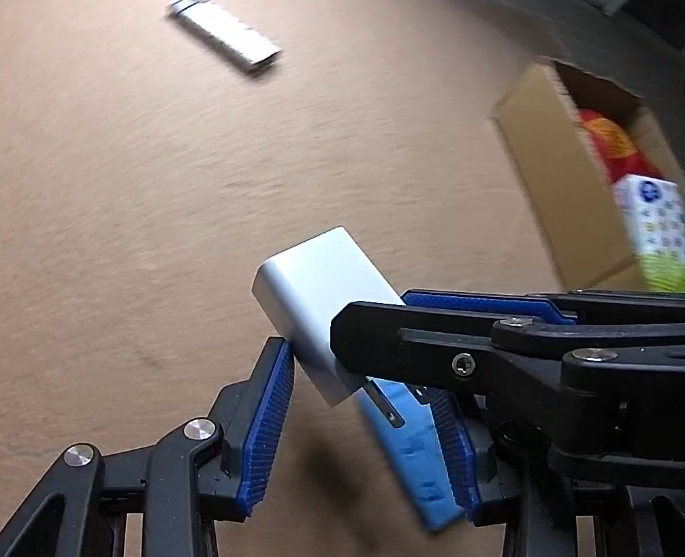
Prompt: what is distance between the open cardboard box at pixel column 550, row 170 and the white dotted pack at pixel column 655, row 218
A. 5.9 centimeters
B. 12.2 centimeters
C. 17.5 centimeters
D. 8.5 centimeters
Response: D. 8.5 centimeters

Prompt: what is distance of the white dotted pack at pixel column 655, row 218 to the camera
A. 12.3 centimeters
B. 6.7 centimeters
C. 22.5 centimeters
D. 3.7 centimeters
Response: C. 22.5 centimeters

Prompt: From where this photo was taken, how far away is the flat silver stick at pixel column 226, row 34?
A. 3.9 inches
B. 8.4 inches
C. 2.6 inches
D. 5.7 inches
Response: B. 8.4 inches

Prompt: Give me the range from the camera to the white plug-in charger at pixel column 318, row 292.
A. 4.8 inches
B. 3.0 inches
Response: A. 4.8 inches

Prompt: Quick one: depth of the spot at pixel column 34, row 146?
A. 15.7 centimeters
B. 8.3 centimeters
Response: A. 15.7 centimeters

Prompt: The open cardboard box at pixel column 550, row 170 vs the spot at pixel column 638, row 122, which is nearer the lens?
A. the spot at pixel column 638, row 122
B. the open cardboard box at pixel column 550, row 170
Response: B. the open cardboard box at pixel column 550, row 170

